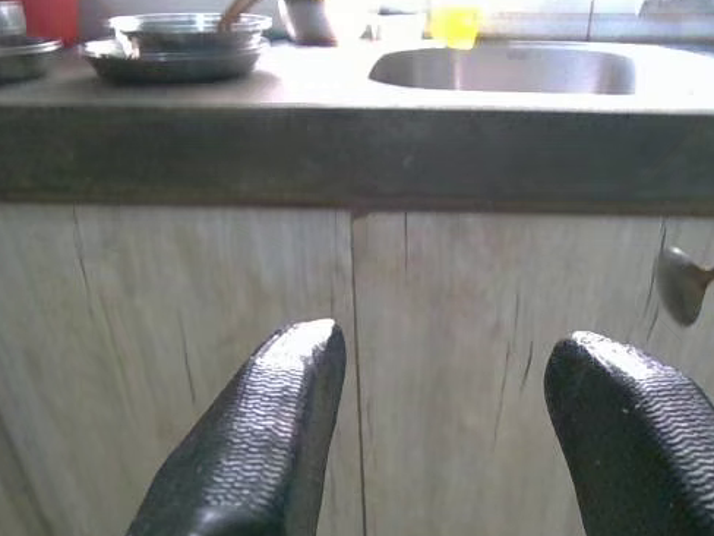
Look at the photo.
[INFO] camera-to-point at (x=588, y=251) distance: 51.1 cm.
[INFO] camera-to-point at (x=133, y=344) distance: 62.4 cm.
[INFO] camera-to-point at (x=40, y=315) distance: 62.1 cm.
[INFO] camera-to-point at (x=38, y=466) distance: 73.2 cm.
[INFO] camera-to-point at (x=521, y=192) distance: 48.0 cm.
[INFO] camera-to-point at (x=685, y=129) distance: 44.0 cm.
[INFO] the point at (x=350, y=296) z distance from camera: 56.4 cm.
